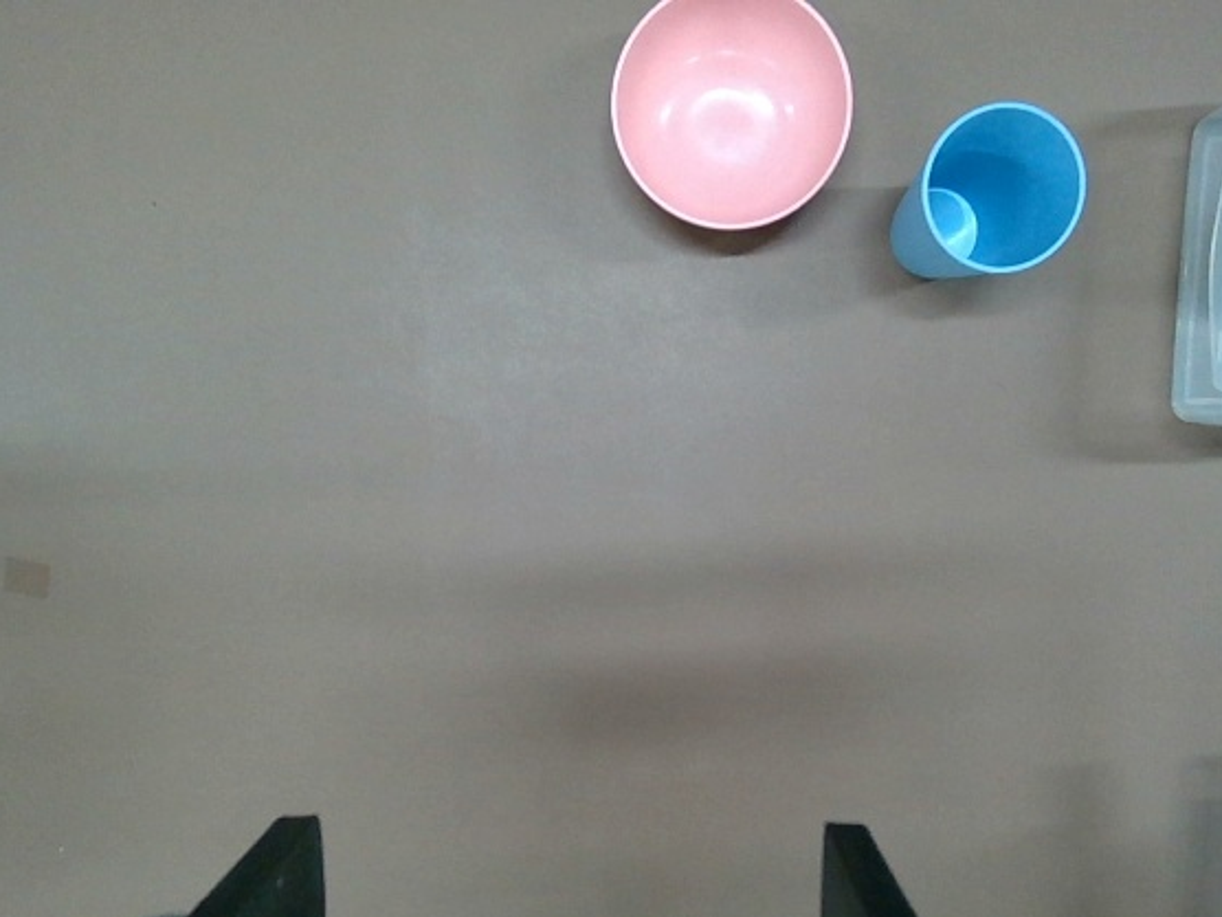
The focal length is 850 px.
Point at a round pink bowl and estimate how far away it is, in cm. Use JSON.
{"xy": [730, 89], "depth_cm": 51.1}
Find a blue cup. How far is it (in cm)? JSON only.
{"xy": [994, 199], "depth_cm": 50.0}
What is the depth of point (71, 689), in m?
0.577
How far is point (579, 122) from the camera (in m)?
0.529
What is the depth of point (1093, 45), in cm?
52.1
